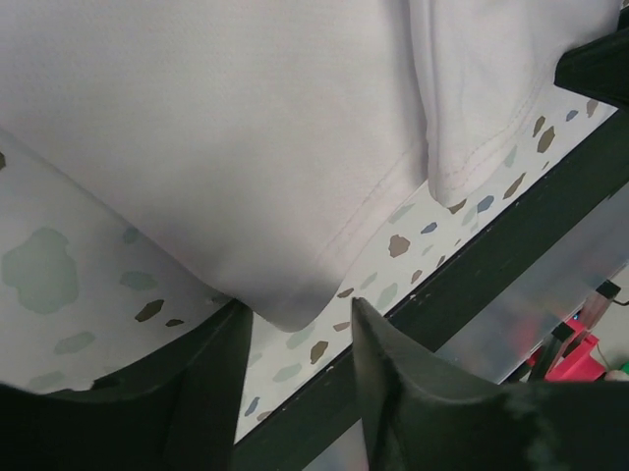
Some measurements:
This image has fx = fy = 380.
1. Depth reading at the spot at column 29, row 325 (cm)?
~10.3 cm.
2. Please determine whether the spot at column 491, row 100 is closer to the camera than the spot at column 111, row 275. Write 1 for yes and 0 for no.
0
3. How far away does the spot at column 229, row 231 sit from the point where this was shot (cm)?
~11.9 cm.
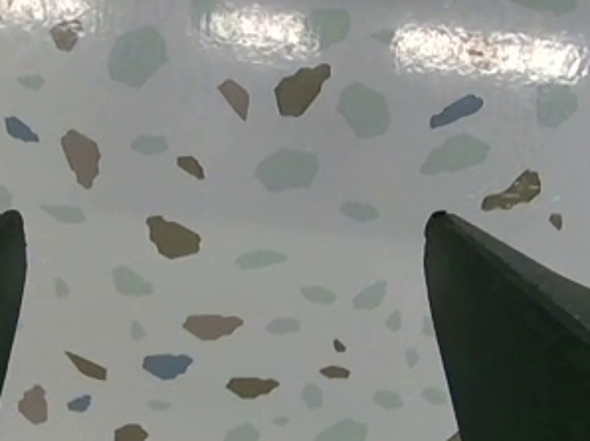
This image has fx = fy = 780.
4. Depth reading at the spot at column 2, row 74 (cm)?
~23.1 cm.
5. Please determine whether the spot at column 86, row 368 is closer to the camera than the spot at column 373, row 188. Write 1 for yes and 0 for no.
0
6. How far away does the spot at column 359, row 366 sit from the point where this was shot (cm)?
~28.8 cm.
